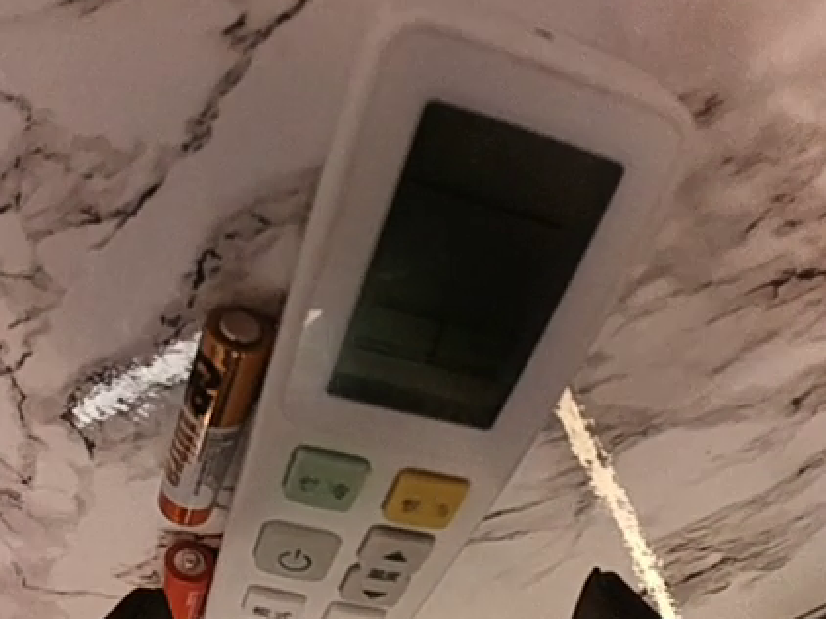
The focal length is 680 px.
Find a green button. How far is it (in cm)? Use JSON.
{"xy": [321, 480], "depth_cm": 8.6}
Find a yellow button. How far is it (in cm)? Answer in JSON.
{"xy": [425, 500], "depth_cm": 8.8}
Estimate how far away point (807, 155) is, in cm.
8.0
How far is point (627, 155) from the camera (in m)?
0.06
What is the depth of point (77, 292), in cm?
9.7
